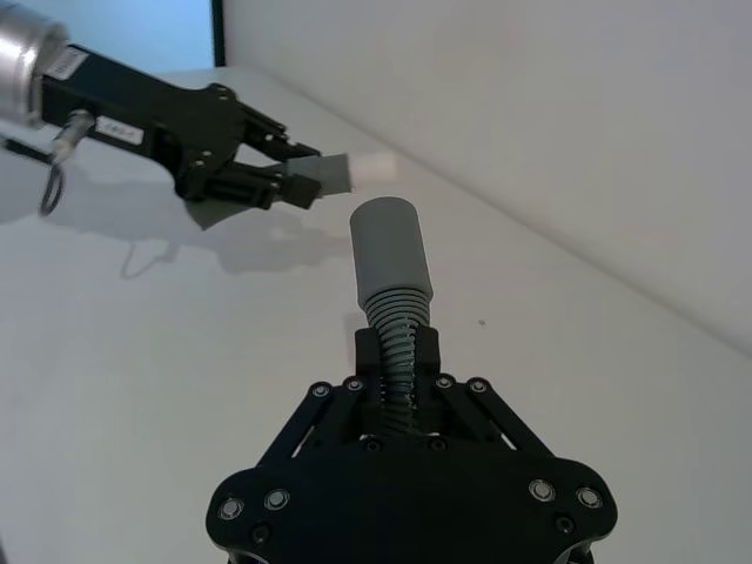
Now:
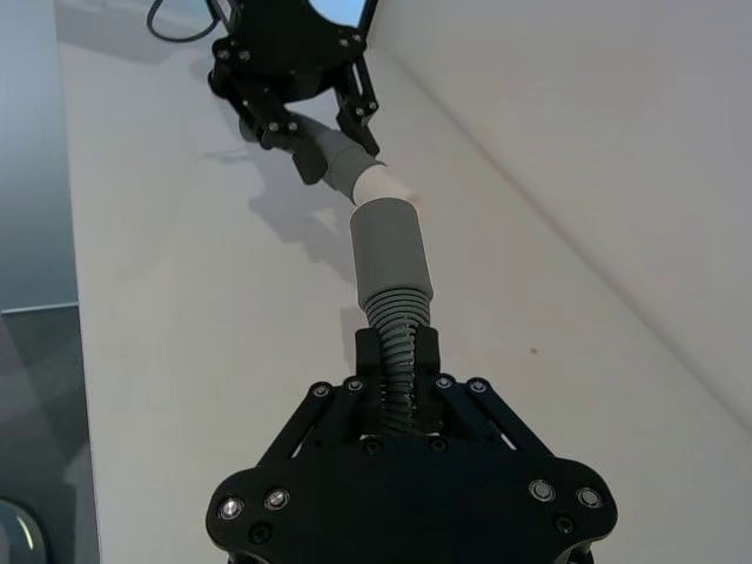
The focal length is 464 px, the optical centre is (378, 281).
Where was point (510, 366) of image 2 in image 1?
[448, 334]
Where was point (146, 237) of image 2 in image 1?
[3, 342]
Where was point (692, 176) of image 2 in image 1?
[561, 85]
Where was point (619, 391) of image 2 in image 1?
[560, 320]
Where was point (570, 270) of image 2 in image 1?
[478, 213]
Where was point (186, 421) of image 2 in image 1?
[109, 542]
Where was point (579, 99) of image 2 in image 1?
[431, 38]
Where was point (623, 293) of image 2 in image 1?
[535, 218]
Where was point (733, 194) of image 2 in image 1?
[603, 92]
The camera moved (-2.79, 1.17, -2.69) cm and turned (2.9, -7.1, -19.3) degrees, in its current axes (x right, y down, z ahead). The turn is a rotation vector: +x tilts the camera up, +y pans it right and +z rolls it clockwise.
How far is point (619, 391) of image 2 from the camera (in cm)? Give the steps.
Match in image 1: (560, 320)
Lens distortion: small
With the camera's turn undone = (560, 320) rotated by (-2.9, 7.1, 19.3) degrees = (602, 418)
Parallax in y = 418 - 391 = 27 px
Pixels from centre = 418 - 281 = 137 px
Depth = (focal length × move down - pixels from centre × move ahead) / parallax = (464 × 1.17 - 137 × (-2.69)) / 27 = (542.88 - (-368.53)) / 27 = 911.41 / 27 = 33.8 cm
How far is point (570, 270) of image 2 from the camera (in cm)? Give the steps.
Match in image 1: (478, 213)
Lens distortion: small
With the camera's turn undone = (478, 213) rotated by (-2.9, 7.1, 19.3) degrees = (552, 282)
Parallax in x = 552 - 570 = -18 px
Pixels from centre = 552 - 378 = 174 px
Depth = (focal length × move right - pixels from centre × move ahead) / parallax = (464 × (-2.79) - 174 × (-2.69)) / (-18) = (-1294.56 - (-468.06)) / (-18) = -826.5 / (-18) = 45.9 cm
